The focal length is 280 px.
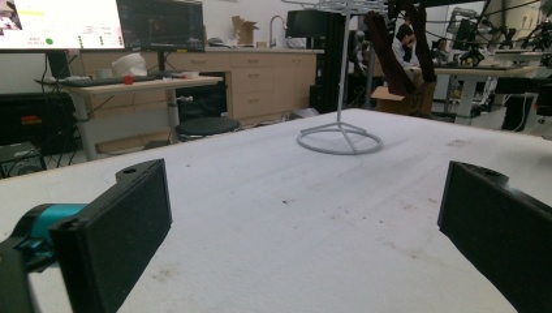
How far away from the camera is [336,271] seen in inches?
7.41

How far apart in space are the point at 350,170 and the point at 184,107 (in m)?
2.54

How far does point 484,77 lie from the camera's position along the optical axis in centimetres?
169.6

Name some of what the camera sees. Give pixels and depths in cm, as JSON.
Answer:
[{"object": "white stand", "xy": [339, 140], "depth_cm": 47.8}]

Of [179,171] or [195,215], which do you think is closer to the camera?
[195,215]

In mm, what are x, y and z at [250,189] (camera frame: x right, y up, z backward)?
(-27, -35, -302)

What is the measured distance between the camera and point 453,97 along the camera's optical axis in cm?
336.4

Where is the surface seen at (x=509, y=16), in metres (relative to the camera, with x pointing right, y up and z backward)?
(1.557, 0.933, -1.871)

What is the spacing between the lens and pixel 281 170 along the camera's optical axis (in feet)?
1.16

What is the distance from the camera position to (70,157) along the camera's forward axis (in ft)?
7.29

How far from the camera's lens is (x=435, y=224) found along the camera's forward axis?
24.0 cm

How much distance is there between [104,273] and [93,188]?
0.969ft

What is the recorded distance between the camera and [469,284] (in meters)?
0.18

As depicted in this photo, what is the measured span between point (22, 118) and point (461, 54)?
3254 mm

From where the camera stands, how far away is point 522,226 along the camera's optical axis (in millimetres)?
63

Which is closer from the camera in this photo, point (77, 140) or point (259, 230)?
point (259, 230)

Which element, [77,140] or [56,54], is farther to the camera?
[77,140]

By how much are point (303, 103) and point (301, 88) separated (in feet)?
0.68
